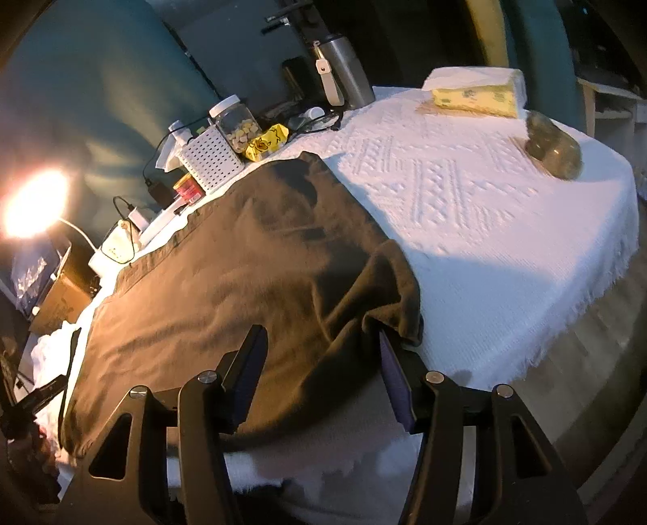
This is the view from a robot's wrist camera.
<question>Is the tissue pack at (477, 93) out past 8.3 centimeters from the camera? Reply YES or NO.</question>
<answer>YES</answer>
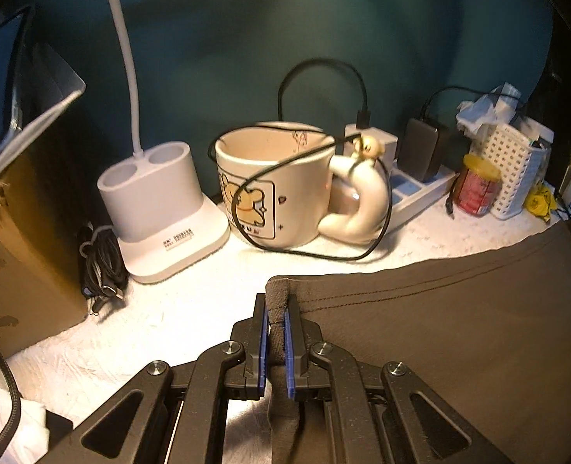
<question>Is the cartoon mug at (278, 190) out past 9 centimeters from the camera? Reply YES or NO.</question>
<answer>YES</answer>
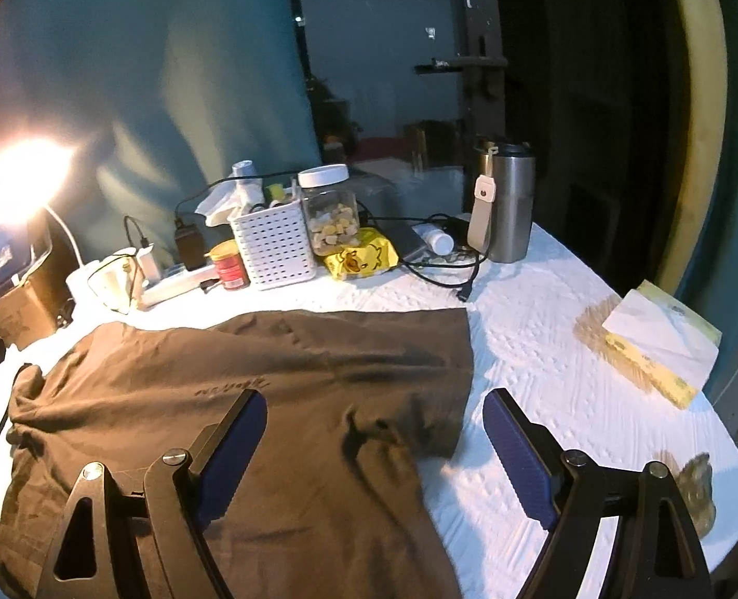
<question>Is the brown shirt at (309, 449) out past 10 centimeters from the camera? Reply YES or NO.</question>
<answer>YES</answer>
